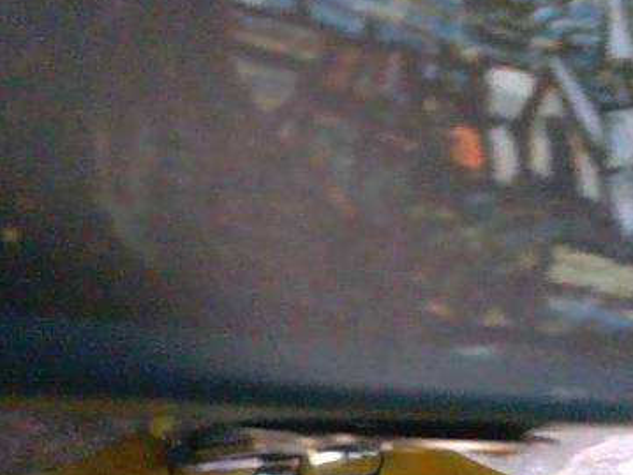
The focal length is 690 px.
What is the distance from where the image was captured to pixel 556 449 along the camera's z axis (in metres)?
0.137

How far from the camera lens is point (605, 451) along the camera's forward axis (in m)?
0.143

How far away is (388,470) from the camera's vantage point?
7.9 centimetres

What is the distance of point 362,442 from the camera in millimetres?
73
